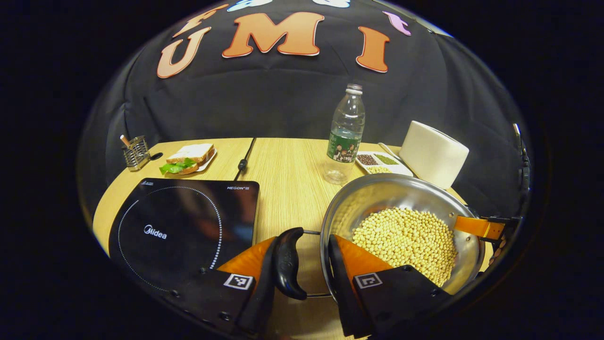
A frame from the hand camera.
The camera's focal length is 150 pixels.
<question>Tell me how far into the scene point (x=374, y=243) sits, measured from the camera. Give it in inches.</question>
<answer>I'd say 6 inches.</answer>
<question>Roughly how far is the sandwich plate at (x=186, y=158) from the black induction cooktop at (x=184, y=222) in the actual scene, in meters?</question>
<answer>The distance is about 0.22 meters.</answer>
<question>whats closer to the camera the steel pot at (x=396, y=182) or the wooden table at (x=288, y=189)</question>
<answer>the steel pot</answer>
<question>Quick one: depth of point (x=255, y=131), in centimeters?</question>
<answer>Point (x=255, y=131) sits about 55 centimeters away.</answer>
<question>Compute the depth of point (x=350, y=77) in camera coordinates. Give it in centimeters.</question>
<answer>About 41 centimeters.</answer>
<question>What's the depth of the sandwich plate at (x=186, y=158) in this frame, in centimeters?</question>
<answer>29 centimeters.</answer>
